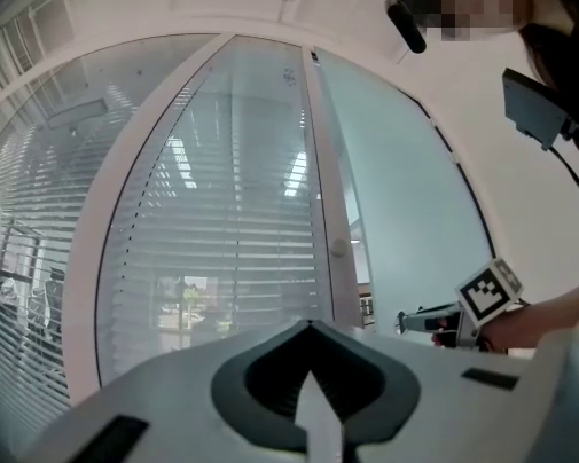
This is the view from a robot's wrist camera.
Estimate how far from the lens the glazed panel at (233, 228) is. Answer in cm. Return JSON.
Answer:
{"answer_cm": 30.1}
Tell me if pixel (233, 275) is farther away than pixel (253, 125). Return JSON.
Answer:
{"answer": false}
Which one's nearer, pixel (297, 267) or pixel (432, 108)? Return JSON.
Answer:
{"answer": "pixel (297, 267)"}
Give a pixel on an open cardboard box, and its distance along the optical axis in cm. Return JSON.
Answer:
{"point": null, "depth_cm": null}
